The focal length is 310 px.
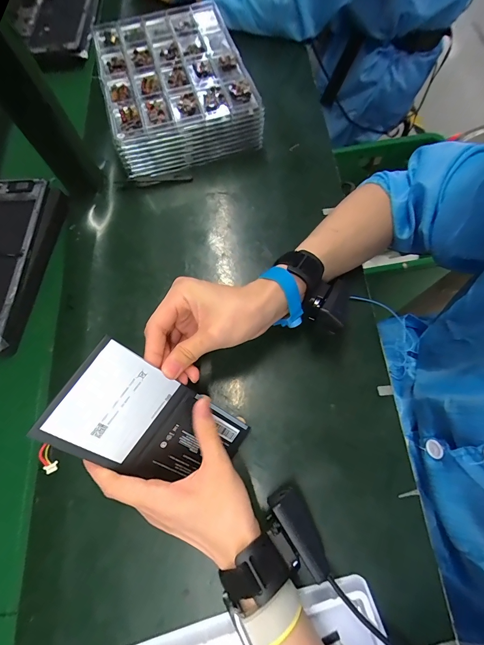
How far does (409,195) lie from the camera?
0.336 metres

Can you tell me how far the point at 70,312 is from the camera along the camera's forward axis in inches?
14.90

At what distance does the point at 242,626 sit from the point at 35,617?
0.197 m

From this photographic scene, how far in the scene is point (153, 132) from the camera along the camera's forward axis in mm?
412

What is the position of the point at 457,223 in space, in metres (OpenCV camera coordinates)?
(0.201, -0.092, 0.292)

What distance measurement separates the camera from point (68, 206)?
43.3 cm

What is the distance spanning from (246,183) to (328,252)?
191mm

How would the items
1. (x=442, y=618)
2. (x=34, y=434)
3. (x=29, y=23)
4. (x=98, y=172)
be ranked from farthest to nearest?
(x=29, y=23), (x=98, y=172), (x=442, y=618), (x=34, y=434)

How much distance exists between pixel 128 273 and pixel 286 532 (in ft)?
1.103

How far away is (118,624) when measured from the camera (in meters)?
0.273

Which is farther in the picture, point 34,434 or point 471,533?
point 471,533

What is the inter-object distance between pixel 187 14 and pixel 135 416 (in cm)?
60.6

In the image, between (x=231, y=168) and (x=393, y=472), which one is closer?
(x=393, y=472)

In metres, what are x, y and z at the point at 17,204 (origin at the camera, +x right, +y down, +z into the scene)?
(-0.317, -0.166, 0.431)

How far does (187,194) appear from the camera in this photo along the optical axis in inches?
17.89

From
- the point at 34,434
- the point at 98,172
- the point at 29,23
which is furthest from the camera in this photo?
the point at 29,23

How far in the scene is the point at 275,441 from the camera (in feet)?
1.086

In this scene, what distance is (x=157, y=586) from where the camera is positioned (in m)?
0.289

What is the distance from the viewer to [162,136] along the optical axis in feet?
1.374

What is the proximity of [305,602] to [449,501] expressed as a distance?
0.174 meters

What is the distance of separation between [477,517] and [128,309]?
42.1 centimetres

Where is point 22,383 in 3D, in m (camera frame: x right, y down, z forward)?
(-0.296, 0.082, 0.410)

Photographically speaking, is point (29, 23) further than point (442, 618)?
Yes
